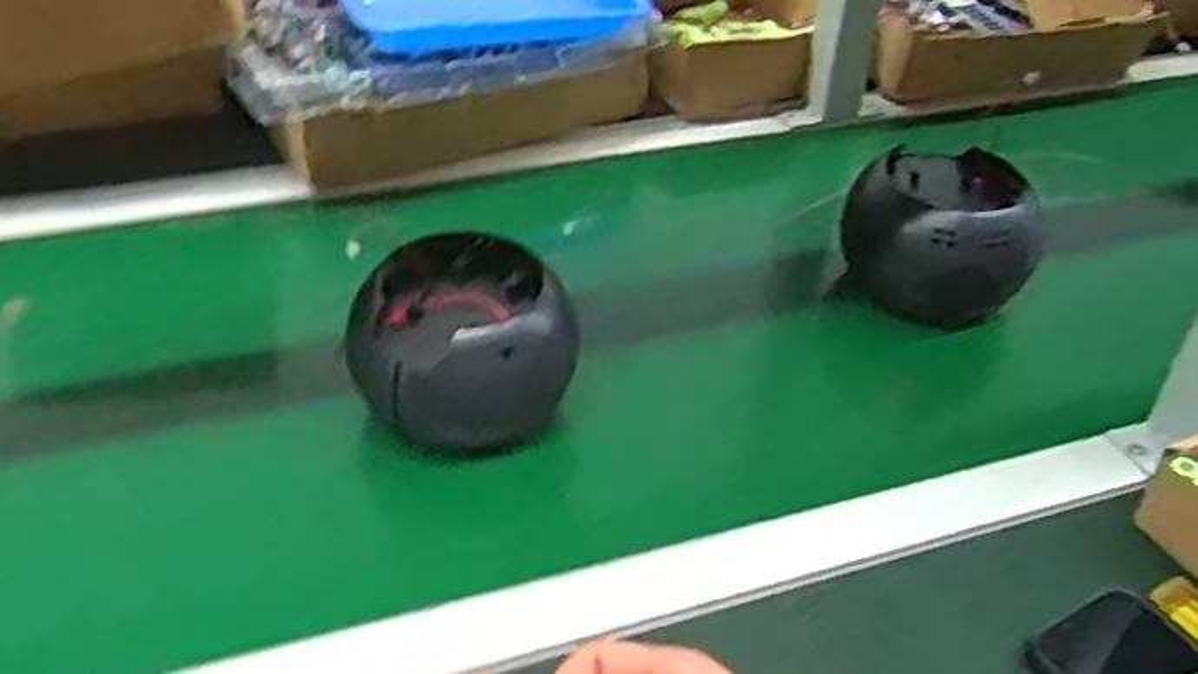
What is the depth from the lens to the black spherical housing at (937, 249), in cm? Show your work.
Edge pixels: (840, 238), (1045, 238)
Real size across the view ~ 14.4 cm
Size in pixels = 1045 - 840 = 205 px
Focal length ~ 1090 px
Depth = focal length * real size / size in pixels = 1090 * 14.4 / 205 = 76.6 cm
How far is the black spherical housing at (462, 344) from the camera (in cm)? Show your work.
Edge pixels: (343, 343), (580, 343)
Real size across the view ~ 13.8 cm
Size in pixels = 580 - 343 = 237 px
Depth = focal length * real size / size in pixels = 1090 * 13.8 / 237 = 63.5 cm
